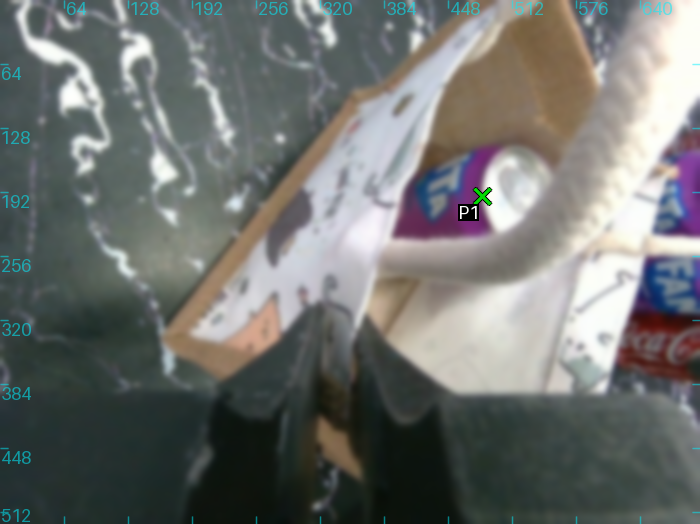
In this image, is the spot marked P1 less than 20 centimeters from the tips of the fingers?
yes

